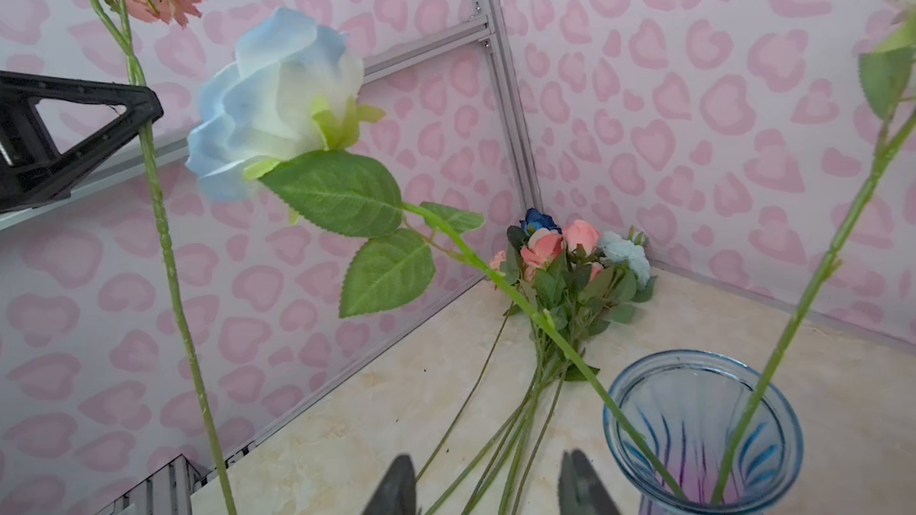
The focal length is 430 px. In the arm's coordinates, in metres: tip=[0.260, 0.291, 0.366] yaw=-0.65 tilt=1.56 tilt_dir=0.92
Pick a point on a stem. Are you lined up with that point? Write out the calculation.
Stem: pixel (887, 151)
Where the gripper would land if it went straight down: below the picture
Offset right in the picture: about 0.194 m
Offset up in the picture: about 0.136 m
Picture right, in the arm's axes = (cos(yaw), sin(yaw)) = (cos(-0.65), sin(-0.65)) = (0.796, -0.605)
Picture up, in the arm's axes = (-sin(yaw), cos(yaw)) = (0.605, 0.796)
Move = offset right * picture right + offset up * picture up = 0.194 * (0.796, -0.605) + 0.136 * (0.605, 0.796) = (0.237, -0.009) m
New position = tip + move = (0.260, 0.291) + (0.237, -0.009) = (0.497, 0.282) m
Distance to move = sqrt(0.237^2 + (-0.009)^2) = 0.237 m
Lined up (within 0.02 m)? 0.237 >= 0.02, so no
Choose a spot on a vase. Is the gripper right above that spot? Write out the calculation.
Vase: pixel (680, 395)
Where the gripper would land if it went straight down: below the picture
Offset right in the picture: about 0.091 m
Offset up in the picture: about 0.143 m
Picture right, in the arm's axes = (cos(yaw), sin(yaw)) = (cos(-0.65), sin(-0.65)) = (0.796, -0.605)
Picture up, in the arm's axes = (-sin(yaw), cos(yaw)) = (0.605, 0.796)
Move = offset right * picture right + offset up * picture up = 0.091 * (0.796, -0.605) + 0.143 * (0.605, 0.796) = (0.159, 0.059) m
New position = tip + move = (0.260, 0.291) + (0.159, 0.059) = (0.419, 0.350) m
Distance to move = sqrt(0.159^2 + 0.059^2) = 0.170 m
Lined up (within 0.02 m)? 0.170 >= 0.02, so no
